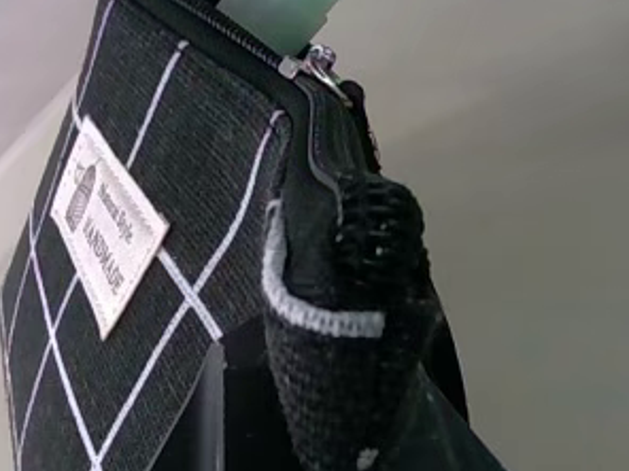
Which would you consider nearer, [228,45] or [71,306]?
[228,45]

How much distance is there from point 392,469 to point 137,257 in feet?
0.314

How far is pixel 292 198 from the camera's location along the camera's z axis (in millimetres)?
88

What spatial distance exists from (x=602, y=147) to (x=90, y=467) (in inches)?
6.38

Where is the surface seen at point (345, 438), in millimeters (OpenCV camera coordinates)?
(2, 16, 64)

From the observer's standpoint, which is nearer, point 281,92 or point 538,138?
point 281,92

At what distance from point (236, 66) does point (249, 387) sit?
76 millimetres

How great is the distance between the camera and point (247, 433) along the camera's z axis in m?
0.066

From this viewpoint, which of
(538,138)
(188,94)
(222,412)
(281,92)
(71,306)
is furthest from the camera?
(538,138)

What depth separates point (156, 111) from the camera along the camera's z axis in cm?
15.6

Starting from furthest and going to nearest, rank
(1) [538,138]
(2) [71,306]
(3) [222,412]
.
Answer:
1. (1) [538,138]
2. (2) [71,306]
3. (3) [222,412]

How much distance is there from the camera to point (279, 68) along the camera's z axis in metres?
0.128

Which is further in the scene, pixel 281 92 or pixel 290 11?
pixel 290 11

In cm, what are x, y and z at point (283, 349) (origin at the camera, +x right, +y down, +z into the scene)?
(-0.3, 0.9, 6.4)

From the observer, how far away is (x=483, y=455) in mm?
70

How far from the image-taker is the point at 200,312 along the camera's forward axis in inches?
4.96

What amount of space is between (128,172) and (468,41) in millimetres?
184

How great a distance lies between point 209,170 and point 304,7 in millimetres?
40

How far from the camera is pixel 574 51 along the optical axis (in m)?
0.285

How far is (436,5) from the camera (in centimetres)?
34.6

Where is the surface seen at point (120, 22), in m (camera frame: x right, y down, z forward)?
(-0.042, -0.045, 0.178)

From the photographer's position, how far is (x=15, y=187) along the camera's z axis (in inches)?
12.00
